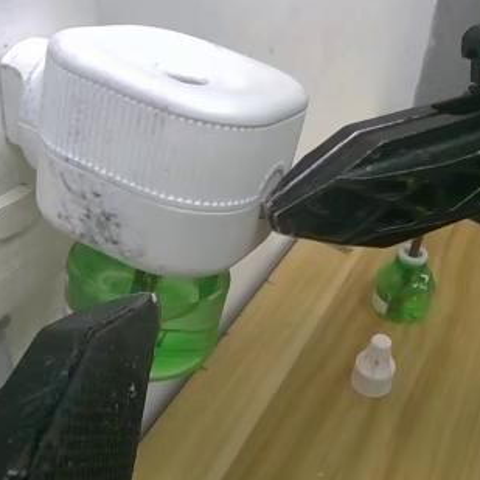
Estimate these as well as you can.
The small white cap near <375, 364>: how wide? (in centimeters) Use a full sentence. The span of the small white cap near <375, 364> from edge to edge is 2.6 centimetres.
How far do you reckon the green liquid bottle near <159, 311> is from the small white cap near <375, 364>? (in centimeters) Use a full sentence. The real-world distance between the green liquid bottle near <159, 311> and the small white cap near <375, 364> is approximately 28.6 centimetres.
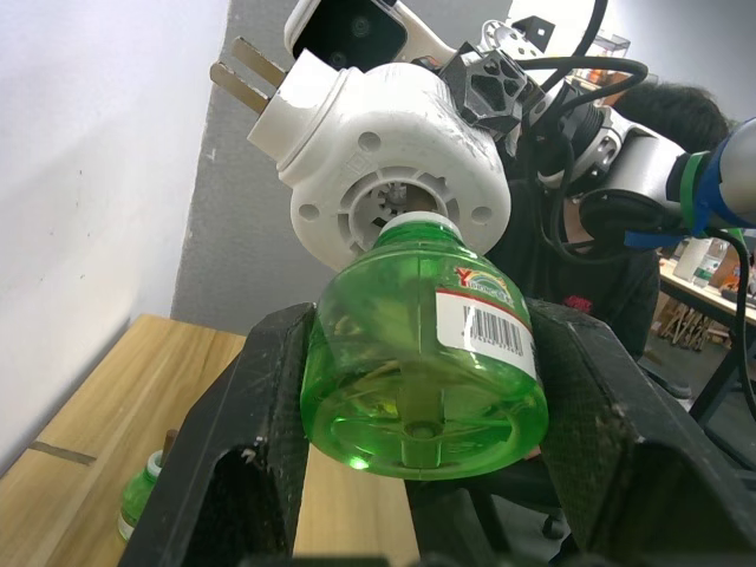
The bottle near <425, 366>: how wide? (in centimeters) Use a full sentence. The span of the bottle near <425, 366> from edge to edge is 3.7 centimetres.
How far do you reckon the heater near <391, 165> is from the bottle near <425, 366>? (in centimeters) Use a full sentence. The real-world distance between the heater near <391, 165> and the bottle near <425, 366> is approximately 6.9 centimetres.
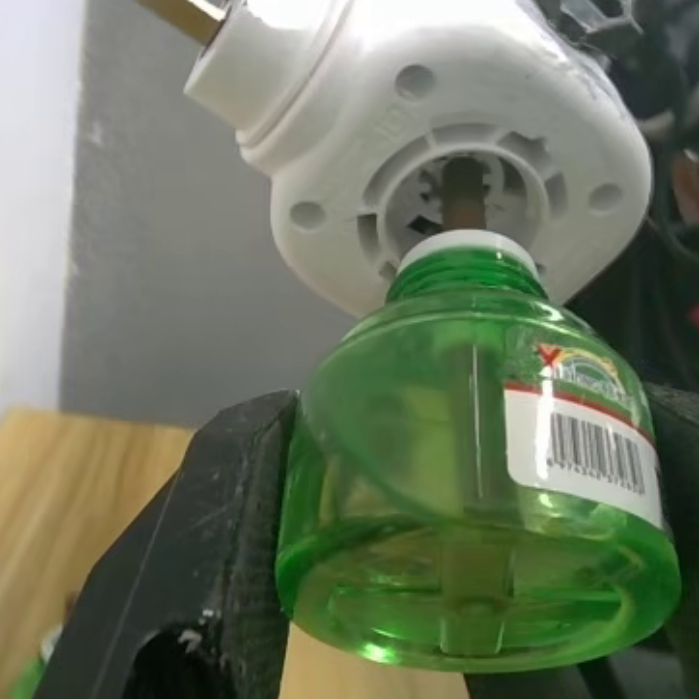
The green liquid bottle near <475, 466>: how wide? (in centimeters) Use a full sentence. The span of the green liquid bottle near <475, 466> from edge to edge is 3.8 centimetres.
